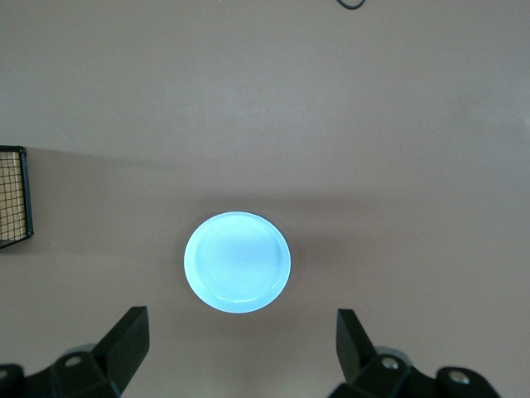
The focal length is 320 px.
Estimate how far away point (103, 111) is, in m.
0.53
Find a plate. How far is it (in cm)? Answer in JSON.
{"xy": [236, 254], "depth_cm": 57.2}
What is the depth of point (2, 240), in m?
0.53
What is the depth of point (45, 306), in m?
0.58
